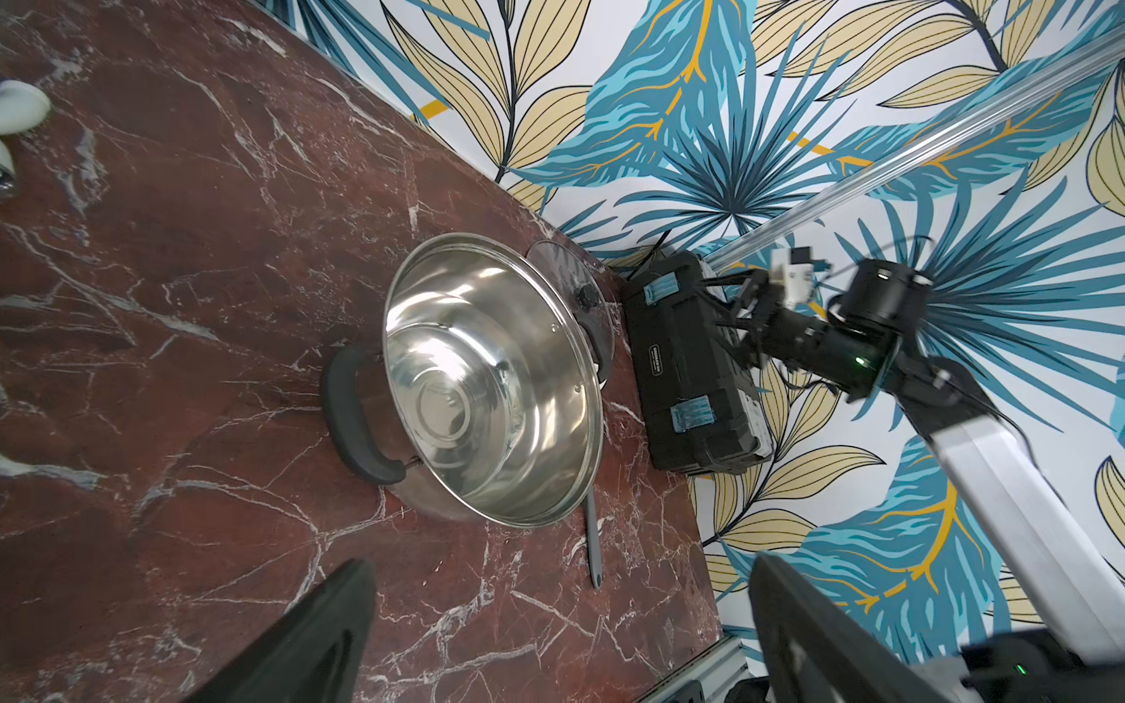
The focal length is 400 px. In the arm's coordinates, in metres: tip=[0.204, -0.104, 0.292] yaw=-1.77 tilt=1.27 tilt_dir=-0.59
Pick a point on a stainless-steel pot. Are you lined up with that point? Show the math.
Stainless-steel pot: at (486, 379)
Going straight down, the gripper lands at: (207, 619)
Offset right in the picture ≈ 0.179 m
Offset up in the picture ≈ 0.240 m
Picture right, in the arm's axes = (cos(yaw), sin(yaw)) = (cos(-1.77), sin(-1.77)) = (-0.198, -0.980)
Picture up, in the arm's axes = (-sin(yaw), cos(yaw)) = (0.980, -0.198)
Move = offset right × picture right + offset up × picture up = 0.179 × (-0.198, -0.980) + 0.240 × (0.980, -0.198) = (0.200, -0.223) m
Target = tip + move = (0.204, -0.104) + (0.200, -0.223) = (0.404, -0.327) m
Length of the move = √(0.200² + (-0.223)²) = 0.300 m
Lined up (within 0.02 m)? 0.300 ≥ 0.02, so no
